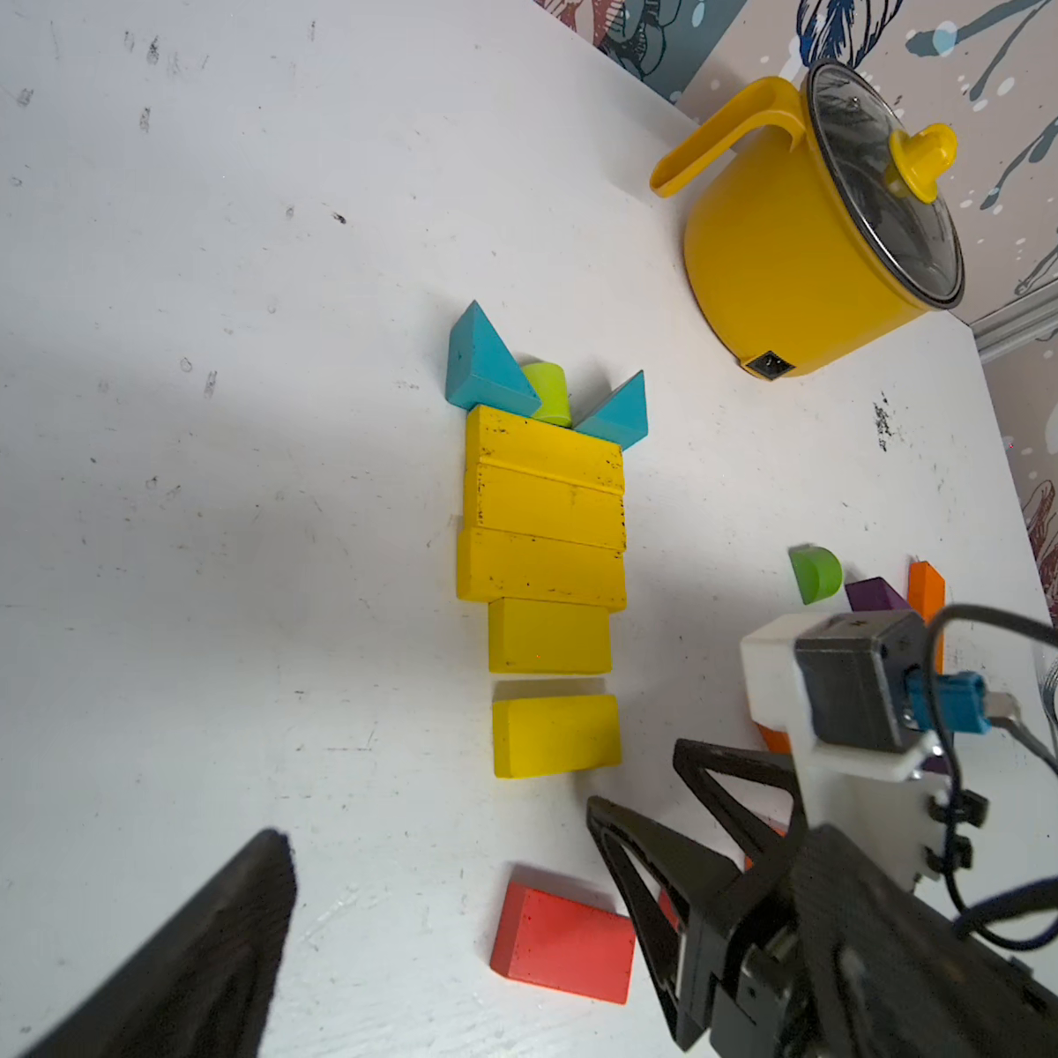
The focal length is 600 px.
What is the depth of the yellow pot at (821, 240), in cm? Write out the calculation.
Real size ≈ 16.8 cm
Edge pixels: (762, 78), (879, 336)
Size in the image = √((879 − 762)² + (336 − 78)²) = 283 px
Distance from the camera = focal length × real size ÷ size in the image = 600 × 16.8 ÷ 283 = 35.6 cm
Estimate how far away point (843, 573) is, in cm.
45.5
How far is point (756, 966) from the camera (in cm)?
16.9
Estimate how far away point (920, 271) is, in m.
0.368
